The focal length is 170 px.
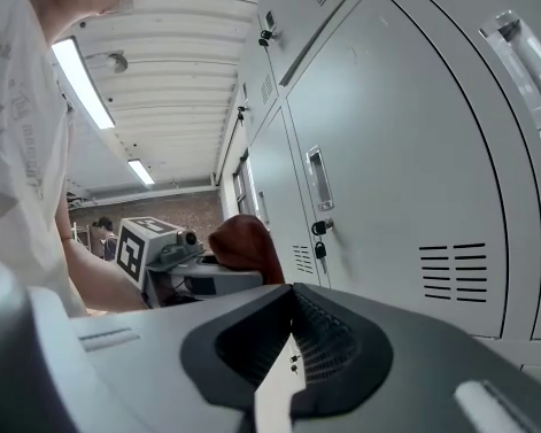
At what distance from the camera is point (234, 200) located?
4.133m

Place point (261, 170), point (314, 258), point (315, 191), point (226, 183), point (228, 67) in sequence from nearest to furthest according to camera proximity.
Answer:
1. point (315, 191)
2. point (314, 258)
3. point (261, 170)
4. point (228, 67)
5. point (226, 183)

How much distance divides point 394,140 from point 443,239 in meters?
0.114

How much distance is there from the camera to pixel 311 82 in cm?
24.3

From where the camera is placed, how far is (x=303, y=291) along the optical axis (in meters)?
0.096

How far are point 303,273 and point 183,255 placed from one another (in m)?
0.277

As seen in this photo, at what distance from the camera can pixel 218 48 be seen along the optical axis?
1.269m

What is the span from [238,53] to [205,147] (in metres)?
2.048

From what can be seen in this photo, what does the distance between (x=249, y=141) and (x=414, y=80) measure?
0.548 metres

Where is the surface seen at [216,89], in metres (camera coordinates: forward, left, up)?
(1.814, 0.709, 1.559)

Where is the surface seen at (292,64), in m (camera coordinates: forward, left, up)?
(0.272, -0.037, 0.302)

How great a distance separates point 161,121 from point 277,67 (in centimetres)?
260.6

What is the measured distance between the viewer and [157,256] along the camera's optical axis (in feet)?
0.605

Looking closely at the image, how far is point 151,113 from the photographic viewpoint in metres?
1.898

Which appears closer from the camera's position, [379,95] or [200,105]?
[379,95]

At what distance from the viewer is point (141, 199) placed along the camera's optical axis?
3915 mm

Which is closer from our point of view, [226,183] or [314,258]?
[314,258]

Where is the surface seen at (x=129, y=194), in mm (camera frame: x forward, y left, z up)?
(3639, 3426, 456)

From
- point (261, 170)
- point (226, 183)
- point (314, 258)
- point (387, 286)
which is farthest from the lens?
point (226, 183)

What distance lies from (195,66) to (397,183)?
2207mm

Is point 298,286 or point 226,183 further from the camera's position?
point 226,183

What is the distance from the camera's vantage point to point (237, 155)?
10.728 feet

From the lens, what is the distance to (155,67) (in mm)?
1270
